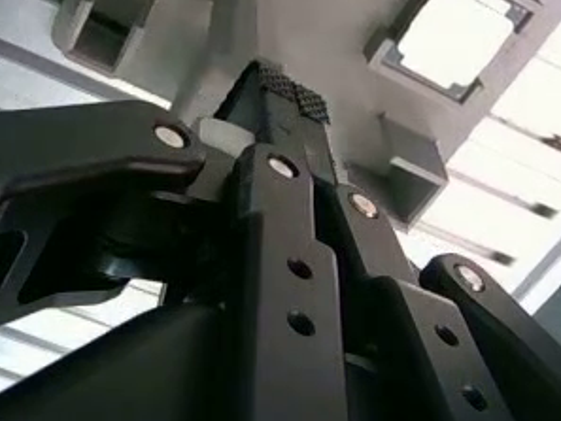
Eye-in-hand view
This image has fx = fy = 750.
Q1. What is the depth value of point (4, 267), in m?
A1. roughly 0.097 m

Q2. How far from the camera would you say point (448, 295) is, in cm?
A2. roughly 12.3 cm

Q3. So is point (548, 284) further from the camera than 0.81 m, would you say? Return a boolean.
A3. false

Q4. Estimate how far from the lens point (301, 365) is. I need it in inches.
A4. roughly 3.2 in

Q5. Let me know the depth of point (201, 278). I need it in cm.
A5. roughly 11.1 cm

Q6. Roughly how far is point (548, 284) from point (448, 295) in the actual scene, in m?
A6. roughly 0.375 m

